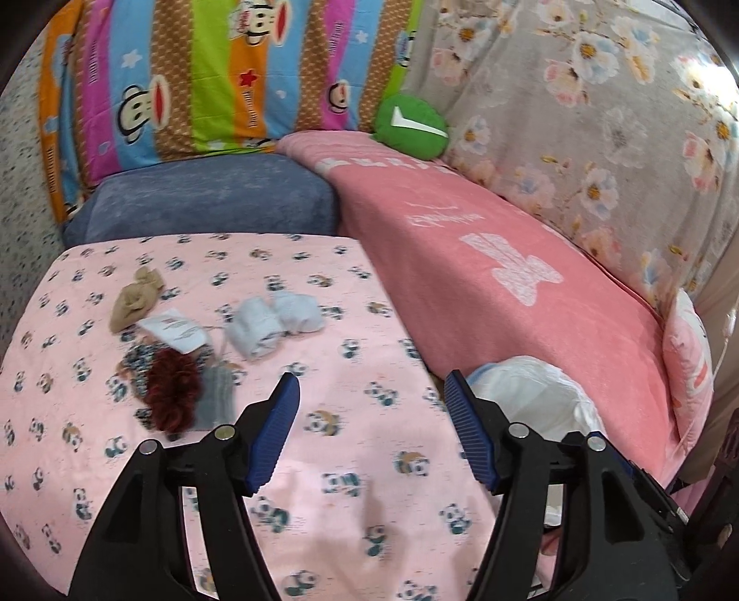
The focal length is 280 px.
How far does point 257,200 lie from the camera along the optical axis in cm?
66.8

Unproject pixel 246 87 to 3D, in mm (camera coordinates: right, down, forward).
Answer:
(-412, -706, 679)

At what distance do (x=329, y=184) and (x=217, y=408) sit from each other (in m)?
0.721

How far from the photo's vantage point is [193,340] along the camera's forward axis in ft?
0.846

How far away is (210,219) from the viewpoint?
581mm

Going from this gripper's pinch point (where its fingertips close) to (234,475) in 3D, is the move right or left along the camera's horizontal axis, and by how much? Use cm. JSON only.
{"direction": "left", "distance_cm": 3.7}

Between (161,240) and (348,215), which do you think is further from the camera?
(348,215)

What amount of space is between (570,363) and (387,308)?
13.02 inches

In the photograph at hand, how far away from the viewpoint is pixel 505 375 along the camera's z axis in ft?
1.229

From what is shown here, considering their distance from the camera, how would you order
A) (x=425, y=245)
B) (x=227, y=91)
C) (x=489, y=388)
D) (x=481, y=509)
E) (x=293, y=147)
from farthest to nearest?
(x=293, y=147) > (x=227, y=91) > (x=425, y=245) > (x=489, y=388) > (x=481, y=509)

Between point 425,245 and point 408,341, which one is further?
point 425,245

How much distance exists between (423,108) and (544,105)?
0.575 metres

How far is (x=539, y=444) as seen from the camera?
2.55 inches

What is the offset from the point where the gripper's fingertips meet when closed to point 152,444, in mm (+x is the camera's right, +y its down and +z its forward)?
(-66, 9, -72)

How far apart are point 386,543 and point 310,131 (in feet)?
4.039

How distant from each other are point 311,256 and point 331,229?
40.4cm

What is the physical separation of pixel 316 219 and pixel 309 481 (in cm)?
71.8

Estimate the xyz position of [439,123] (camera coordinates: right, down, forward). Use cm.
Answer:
(32.1, -82.7, 112.2)

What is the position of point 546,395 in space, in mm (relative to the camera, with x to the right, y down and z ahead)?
(300, 163, 398)

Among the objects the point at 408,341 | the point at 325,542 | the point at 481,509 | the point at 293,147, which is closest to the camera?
the point at 325,542

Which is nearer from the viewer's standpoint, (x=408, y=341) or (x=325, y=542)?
(x=325, y=542)

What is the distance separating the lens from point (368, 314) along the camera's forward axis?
0.412 metres

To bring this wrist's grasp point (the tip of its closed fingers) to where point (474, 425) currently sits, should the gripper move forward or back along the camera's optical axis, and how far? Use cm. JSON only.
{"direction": "back", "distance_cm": 4.8}

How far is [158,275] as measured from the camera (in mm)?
319

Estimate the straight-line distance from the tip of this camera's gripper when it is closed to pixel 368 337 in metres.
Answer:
0.249

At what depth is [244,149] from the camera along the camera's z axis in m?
0.876

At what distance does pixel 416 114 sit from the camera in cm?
108.7
